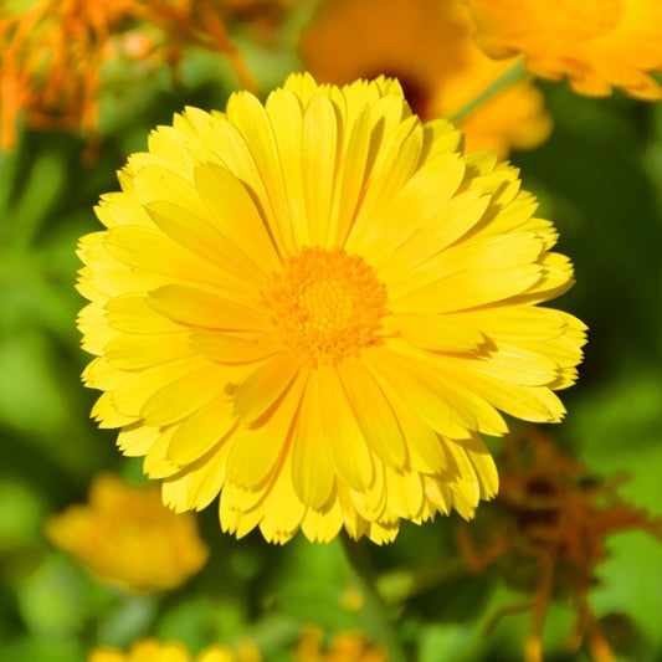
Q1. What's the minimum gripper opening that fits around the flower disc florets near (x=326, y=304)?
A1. roughly 16 millimetres

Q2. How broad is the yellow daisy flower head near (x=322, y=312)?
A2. roughly 64 millimetres

